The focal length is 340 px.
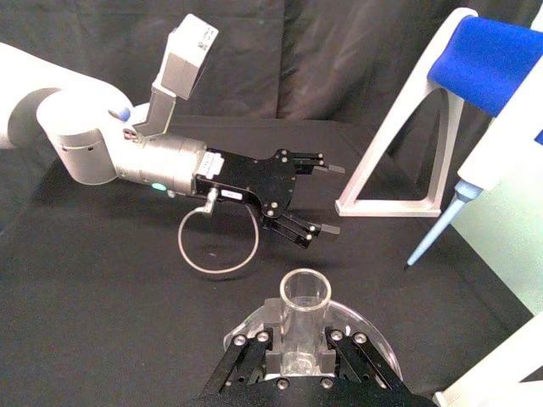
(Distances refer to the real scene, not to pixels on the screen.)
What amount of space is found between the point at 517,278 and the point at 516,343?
60.9cm

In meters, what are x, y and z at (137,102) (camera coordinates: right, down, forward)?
(-0.281, -0.216, 0.702)

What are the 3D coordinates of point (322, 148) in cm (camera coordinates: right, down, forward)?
(10.4, -11.1, 67.0)

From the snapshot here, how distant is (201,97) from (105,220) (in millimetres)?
383

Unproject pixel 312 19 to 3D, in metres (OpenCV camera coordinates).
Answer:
(0.080, -0.357, 0.639)

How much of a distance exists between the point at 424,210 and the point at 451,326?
196mm

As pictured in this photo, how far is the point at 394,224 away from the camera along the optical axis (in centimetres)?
49.4

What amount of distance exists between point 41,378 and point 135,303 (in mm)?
92

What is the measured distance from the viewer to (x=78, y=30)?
0.609m

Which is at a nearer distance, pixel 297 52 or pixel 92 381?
pixel 92 381

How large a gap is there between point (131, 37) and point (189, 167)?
1.490 feet

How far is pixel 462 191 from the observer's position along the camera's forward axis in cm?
27.7

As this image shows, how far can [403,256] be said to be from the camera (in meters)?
0.441

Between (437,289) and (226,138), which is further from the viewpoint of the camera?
(226,138)

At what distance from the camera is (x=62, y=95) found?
310mm

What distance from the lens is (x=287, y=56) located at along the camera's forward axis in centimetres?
67.8

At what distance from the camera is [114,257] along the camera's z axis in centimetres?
37.9

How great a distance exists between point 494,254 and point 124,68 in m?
0.896

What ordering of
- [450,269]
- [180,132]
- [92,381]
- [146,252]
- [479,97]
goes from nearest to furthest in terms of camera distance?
[92,381] → [479,97] → [146,252] → [450,269] → [180,132]

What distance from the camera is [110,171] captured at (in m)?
0.342

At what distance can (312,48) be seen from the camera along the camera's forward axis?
67.4 cm

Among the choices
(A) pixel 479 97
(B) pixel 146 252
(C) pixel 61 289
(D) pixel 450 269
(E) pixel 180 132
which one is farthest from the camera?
(E) pixel 180 132
